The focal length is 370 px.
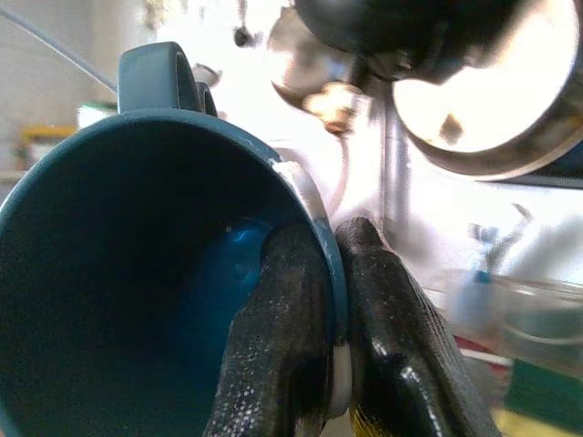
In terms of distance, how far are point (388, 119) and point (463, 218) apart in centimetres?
18.0

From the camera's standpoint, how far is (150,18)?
77.5 cm

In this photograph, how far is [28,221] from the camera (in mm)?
73

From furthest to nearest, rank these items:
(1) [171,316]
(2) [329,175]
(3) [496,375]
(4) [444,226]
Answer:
(2) [329,175] → (4) [444,226] → (3) [496,375] → (1) [171,316]

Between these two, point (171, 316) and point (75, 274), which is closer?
point (75, 274)

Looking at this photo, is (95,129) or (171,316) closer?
(95,129)

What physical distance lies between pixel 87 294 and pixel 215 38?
730 mm

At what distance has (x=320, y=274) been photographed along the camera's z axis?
0.061 metres

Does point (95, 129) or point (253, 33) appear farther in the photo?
point (253, 33)

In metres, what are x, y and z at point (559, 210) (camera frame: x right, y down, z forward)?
(0.333, -0.003, 0.455)

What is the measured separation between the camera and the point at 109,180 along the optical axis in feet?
0.277

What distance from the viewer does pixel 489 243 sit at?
44.1 cm

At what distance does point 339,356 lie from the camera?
6.1cm

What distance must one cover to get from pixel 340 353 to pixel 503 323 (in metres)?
0.422

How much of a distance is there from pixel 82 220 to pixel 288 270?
56mm

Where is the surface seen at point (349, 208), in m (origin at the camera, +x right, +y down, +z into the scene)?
(0.094, -0.009, 0.607)

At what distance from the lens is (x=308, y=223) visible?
0.219ft

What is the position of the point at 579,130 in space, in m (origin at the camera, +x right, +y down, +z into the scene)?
(0.309, -0.089, 0.393)

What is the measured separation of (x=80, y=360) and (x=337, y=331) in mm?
67

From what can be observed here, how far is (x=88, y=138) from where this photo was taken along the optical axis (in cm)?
6.9

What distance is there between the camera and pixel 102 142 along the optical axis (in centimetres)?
7.1

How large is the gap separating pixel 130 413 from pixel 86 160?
0.061 metres

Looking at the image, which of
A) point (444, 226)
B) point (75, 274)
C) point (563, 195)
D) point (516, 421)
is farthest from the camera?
point (444, 226)
